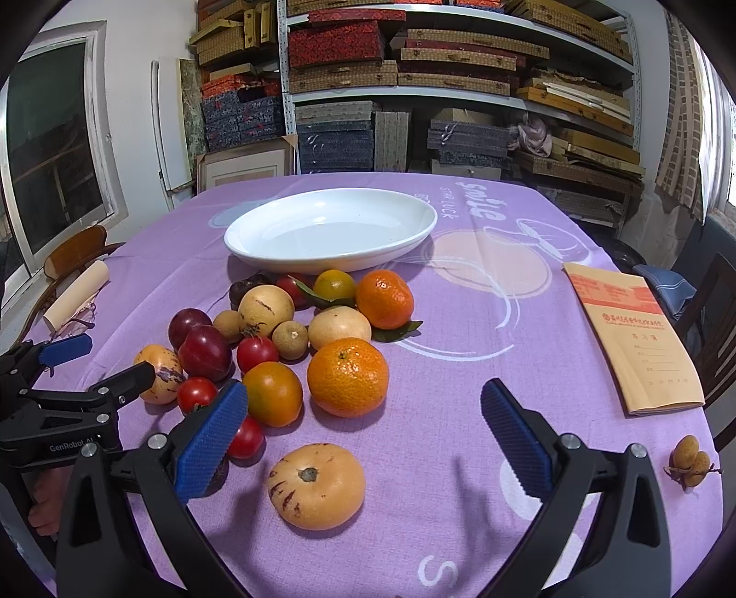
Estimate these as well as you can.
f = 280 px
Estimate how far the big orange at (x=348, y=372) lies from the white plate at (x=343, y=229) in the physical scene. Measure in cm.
Around 25.9 cm.
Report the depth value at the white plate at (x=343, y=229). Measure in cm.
Roughly 36.7 cm.
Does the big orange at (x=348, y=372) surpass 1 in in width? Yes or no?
yes
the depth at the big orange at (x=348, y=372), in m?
Depth: 0.147 m.
